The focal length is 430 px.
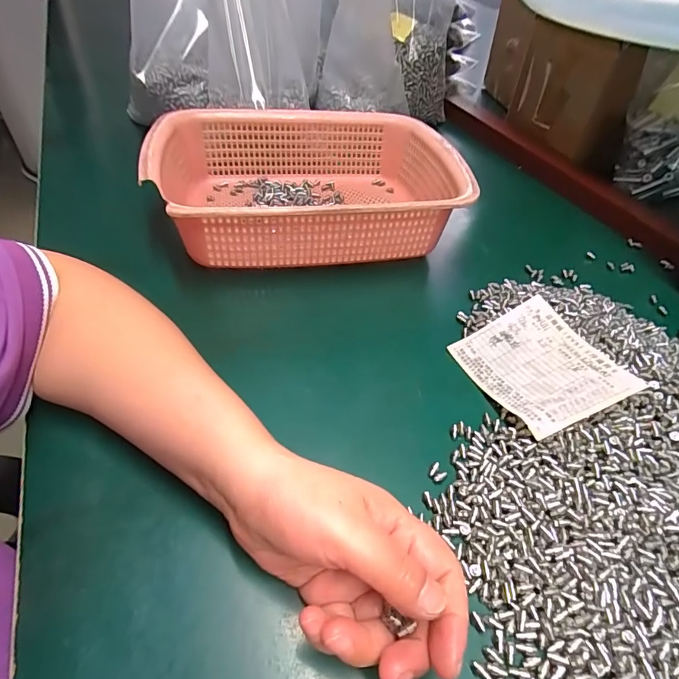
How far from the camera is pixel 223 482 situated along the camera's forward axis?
0.676 feet

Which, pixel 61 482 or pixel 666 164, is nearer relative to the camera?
pixel 61 482

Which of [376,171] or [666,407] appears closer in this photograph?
[666,407]

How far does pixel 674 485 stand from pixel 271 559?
261mm

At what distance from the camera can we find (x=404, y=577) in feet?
0.564

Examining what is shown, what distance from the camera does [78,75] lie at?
6.460 ft

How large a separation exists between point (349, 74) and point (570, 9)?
28.9cm

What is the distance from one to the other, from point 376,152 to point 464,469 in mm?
410

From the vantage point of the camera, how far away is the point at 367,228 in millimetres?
389

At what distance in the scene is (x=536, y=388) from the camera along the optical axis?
31.3 centimetres

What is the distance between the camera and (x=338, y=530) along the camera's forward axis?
0.176 metres

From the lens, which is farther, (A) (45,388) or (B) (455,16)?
(B) (455,16)

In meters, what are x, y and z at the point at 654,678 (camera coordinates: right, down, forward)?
(0.152, 0.163, 0.194)

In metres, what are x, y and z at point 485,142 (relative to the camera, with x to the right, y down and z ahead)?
(0.222, -0.295, 0.677)

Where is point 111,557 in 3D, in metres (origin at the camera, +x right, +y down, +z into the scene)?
(-0.123, 0.118, 0.224)

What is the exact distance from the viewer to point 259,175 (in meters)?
0.535

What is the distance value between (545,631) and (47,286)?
0.342 m

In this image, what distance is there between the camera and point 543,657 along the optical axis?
0.201m

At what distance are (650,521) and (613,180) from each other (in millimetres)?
489

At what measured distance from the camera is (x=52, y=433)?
277mm

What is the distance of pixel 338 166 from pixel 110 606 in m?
0.502

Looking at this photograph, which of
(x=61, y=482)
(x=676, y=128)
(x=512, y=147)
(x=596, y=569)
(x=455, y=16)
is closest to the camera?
(x=596, y=569)

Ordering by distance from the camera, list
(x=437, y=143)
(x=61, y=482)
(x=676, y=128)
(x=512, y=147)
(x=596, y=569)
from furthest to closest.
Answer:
(x=512, y=147) > (x=676, y=128) > (x=437, y=143) > (x=61, y=482) > (x=596, y=569)
